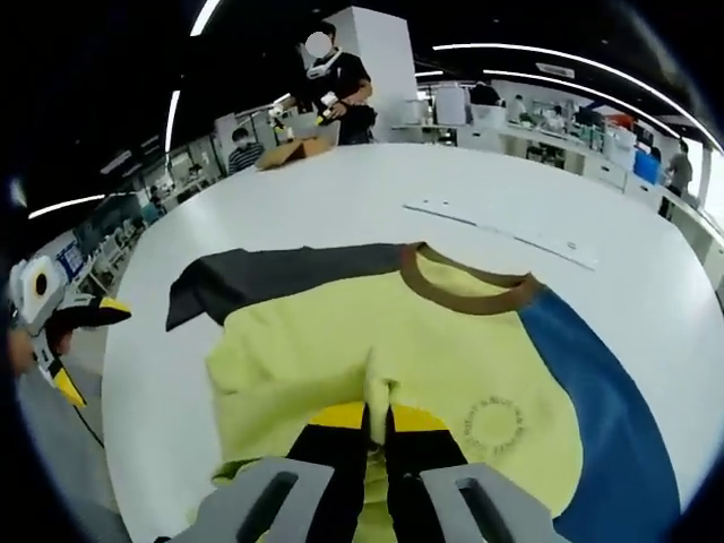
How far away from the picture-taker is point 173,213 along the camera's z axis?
3.115 ft

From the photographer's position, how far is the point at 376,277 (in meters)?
0.227

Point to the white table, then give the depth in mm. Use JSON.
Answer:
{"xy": [339, 170], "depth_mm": 617}

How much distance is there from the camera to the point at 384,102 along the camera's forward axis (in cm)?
209.5

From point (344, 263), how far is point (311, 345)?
0.347 feet

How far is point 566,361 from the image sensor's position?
12.5 centimetres

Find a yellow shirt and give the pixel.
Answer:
(598, 417)

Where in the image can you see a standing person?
[334, 78]

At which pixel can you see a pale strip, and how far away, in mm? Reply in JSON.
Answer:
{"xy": [503, 230], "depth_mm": 268}

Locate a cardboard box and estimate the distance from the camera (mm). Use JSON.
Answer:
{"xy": [287, 153], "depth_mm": 913}

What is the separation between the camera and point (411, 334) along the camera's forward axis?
17.4 cm

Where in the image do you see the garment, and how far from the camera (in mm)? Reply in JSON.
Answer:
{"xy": [373, 339], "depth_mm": 175}

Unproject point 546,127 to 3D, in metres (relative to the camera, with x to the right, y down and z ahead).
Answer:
(3.324, -3.157, 2.831)

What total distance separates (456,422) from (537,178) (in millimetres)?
575

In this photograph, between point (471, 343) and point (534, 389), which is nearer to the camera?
point (534, 389)

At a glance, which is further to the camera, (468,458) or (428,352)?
(428,352)

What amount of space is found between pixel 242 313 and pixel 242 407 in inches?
4.31

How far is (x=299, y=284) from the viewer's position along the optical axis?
0.239 meters

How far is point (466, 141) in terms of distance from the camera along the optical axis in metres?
1.734

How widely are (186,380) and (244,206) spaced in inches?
20.03

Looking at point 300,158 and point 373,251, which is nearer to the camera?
point 373,251

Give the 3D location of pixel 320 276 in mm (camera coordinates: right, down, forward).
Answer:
(-53, -16, 243)

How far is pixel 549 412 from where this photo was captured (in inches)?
4.06
